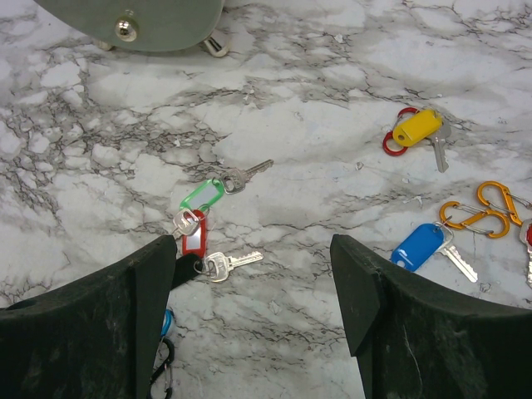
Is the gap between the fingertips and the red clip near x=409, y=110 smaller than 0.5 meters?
Yes.

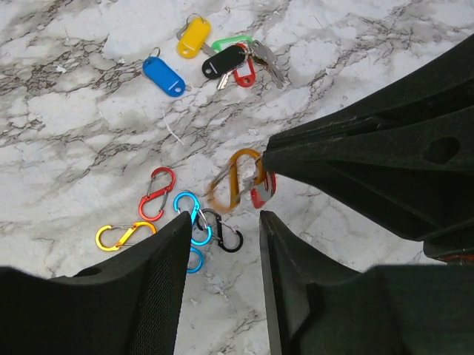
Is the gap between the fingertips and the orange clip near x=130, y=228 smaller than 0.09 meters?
No.

